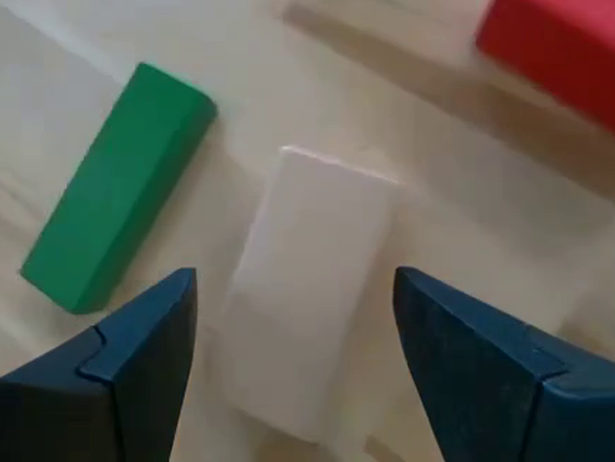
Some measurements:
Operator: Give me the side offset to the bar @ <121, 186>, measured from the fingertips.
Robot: left: 51 mm
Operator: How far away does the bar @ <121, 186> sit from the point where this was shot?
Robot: 137 mm
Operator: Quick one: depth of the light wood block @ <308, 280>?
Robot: 105 mm
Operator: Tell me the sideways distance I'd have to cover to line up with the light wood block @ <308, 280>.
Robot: right: 1 mm
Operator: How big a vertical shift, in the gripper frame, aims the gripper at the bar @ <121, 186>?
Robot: up: 13 mm
